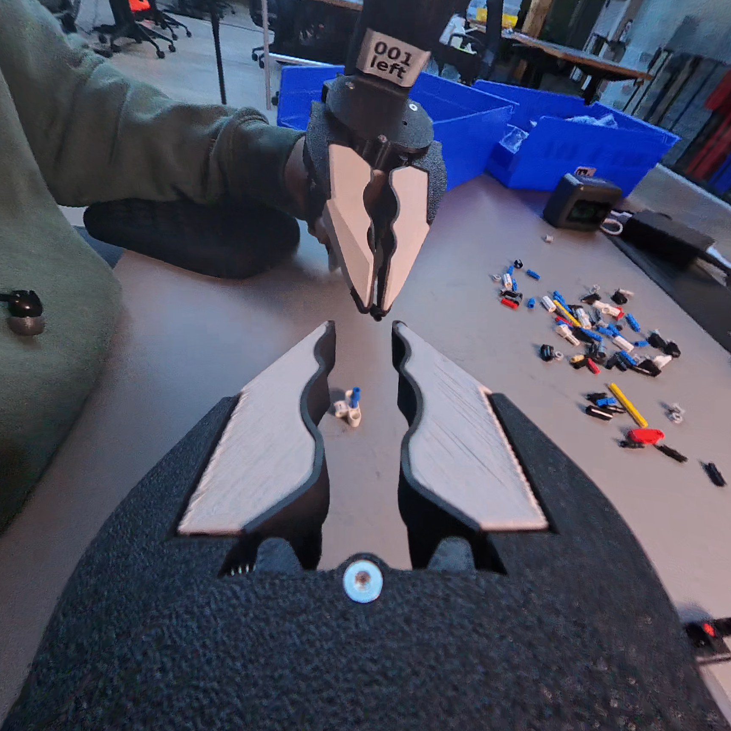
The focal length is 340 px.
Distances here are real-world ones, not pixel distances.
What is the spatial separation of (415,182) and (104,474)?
23.8cm

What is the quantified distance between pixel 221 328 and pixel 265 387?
0.178 meters

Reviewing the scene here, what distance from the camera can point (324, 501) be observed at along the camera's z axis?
0.078 meters

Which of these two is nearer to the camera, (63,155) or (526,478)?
(526,478)

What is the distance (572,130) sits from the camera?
500mm

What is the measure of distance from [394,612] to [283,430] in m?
0.047

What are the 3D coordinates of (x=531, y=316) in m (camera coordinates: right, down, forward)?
(0.161, -0.047, 0.331)

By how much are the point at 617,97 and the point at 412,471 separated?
637.6 centimetres

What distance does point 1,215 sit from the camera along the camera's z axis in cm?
18.9

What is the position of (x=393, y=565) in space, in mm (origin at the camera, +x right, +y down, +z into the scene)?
(13, 98, 170)

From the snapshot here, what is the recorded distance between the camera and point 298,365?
0.107m

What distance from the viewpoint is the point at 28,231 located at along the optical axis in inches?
7.95

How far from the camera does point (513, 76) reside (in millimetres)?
3141

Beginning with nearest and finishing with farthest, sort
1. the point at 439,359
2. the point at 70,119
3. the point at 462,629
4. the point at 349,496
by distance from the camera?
1. the point at 462,629
2. the point at 439,359
3. the point at 349,496
4. the point at 70,119

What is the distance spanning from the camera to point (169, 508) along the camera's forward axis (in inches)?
2.61

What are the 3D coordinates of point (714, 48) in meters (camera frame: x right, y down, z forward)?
(3.614, -3.287, 3.513)

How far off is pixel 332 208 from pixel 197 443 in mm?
152

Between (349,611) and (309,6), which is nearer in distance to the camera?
(349,611)

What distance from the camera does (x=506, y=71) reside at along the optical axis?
3.054m

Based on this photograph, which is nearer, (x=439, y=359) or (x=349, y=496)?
(x=439, y=359)

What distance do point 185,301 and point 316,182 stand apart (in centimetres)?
14.3

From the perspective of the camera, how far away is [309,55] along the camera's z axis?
2500 mm

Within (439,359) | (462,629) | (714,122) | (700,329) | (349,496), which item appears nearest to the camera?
(462,629)
